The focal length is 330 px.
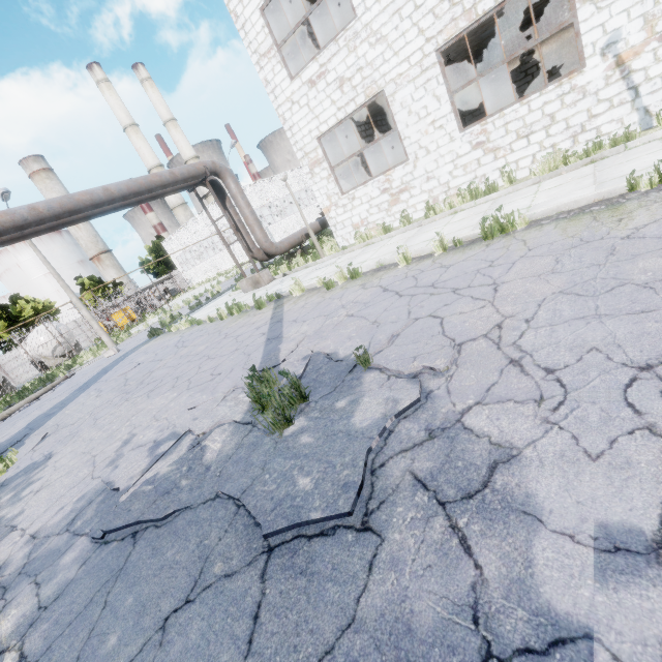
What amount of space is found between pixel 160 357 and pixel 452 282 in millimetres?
9500

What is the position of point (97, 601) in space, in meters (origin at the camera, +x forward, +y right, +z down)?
(2.53, -1.78, 2.07)

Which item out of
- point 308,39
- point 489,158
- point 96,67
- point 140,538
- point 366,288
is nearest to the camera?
point 140,538

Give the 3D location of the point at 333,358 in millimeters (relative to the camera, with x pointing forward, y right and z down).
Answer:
(4367, 34, 362)

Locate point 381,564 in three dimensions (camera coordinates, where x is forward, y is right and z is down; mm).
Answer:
(1799, 273, 1268)

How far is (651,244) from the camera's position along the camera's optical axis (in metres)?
3.32

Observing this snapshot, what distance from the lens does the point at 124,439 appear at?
546 cm

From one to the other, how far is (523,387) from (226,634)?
96.6 inches

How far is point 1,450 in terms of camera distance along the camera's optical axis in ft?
30.1

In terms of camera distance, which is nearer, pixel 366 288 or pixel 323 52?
pixel 366 288

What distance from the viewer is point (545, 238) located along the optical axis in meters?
4.69

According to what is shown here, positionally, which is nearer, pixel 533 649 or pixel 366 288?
pixel 533 649

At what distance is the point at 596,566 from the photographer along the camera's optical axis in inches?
54.6

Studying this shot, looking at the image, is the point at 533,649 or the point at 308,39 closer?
the point at 533,649

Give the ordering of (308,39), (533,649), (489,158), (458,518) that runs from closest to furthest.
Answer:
(533,649) → (458,518) → (489,158) → (308,39)

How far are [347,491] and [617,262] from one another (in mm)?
3463

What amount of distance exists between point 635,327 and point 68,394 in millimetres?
16541

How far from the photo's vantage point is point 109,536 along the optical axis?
3219 mm

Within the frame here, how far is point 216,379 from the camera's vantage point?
567 cm

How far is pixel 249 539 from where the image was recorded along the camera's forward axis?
2.37 metres

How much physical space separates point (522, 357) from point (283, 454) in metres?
2.22

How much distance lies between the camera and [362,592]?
1719 millimetres

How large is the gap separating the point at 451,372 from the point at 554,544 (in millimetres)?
1588
